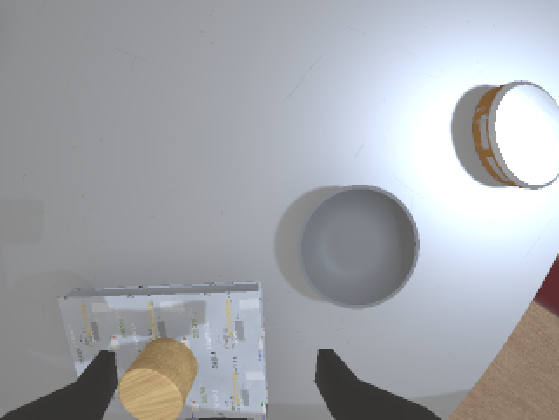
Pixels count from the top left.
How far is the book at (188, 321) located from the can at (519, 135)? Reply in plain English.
They're about 29.6 cm apart.
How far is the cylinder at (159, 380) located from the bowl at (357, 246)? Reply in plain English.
They're about 17.8 cm apart.
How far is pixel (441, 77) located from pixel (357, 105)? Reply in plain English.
They're about 7.7 cm apart.
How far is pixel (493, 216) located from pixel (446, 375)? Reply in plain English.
They're about 15.0 cm apart.
